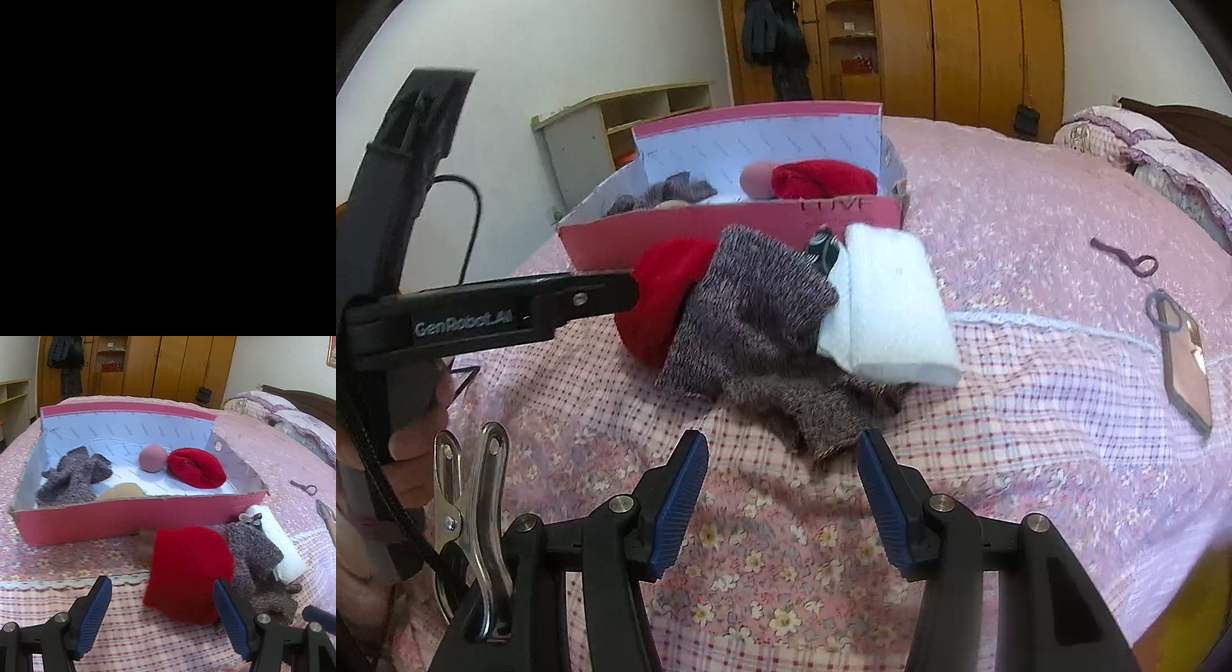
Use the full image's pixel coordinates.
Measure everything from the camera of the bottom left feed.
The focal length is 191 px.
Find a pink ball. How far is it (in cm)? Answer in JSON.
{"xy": [152, 458], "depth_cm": 23.6}
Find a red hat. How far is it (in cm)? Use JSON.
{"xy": [197, 467], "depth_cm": 24.2}
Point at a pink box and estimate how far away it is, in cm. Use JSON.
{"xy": [138, 520], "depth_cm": 16.9}
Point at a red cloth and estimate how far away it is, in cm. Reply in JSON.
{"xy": [188, 573], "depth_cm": 13.2}
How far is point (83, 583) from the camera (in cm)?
14.8
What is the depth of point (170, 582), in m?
0.13
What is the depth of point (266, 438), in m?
0.73
